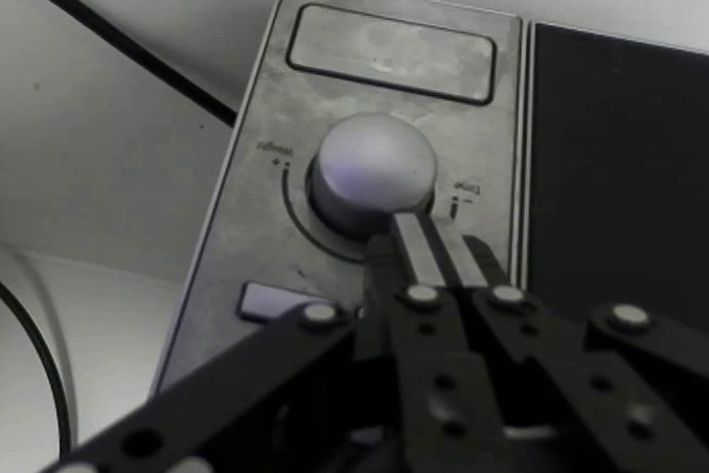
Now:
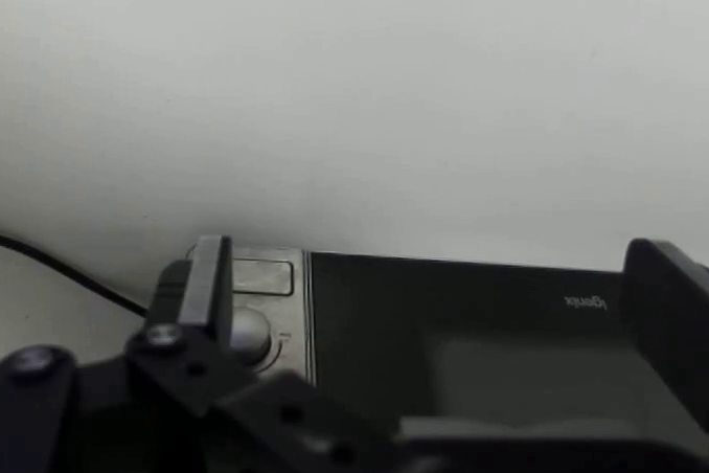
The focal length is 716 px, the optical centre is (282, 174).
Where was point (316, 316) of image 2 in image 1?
[535, 153]
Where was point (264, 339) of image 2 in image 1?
[422, 191]
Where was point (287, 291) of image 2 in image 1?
[480, 95]
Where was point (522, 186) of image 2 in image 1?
out of view
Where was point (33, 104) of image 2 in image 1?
out of view
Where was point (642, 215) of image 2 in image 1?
out of view
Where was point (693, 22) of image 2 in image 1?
out of view
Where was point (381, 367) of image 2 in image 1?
[677, 289]
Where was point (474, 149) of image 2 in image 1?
out of view
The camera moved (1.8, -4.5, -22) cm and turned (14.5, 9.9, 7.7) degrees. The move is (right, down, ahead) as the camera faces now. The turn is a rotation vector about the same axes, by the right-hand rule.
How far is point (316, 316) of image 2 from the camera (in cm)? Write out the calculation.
Same point in image 1: (535, 153)
Lens distortion: small
Without the rotation = (535, 153) rotated by (-14.5, -9.9, -7.7) degrees = (413, 308)
Parallax in x = 413 - 316 = 97 px
Pixels from centre = 413 - 282 = 131 px
Depth = (focal length × move right - pixels from centre × move ahead) / parallax = (716 × 1.8 - 131 × (-22)) / 97 = (1288.8 - (-2882)) / 97 = 4170.8 / 97 = 43.0 cm
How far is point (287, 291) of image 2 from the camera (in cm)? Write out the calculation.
Same point in image 1: (480, 95)
Lens distortion: small
Without the rotation = (480, 95) rotated by (-14.5, -9.9, -7.7) degrees = (352, 260)
Parallax in x = 352 - 287 = 65 px
Pixels from centre = 352 - 282 = 70 px
Depth = (focal length × move right - pixels from centre × move ahead) / parallax = (716 × 1.8 - 70 × (-22)) / 65 = (1288.8 - (-1540)) / 65 = 2828.8 / 65 = 43.5 cm
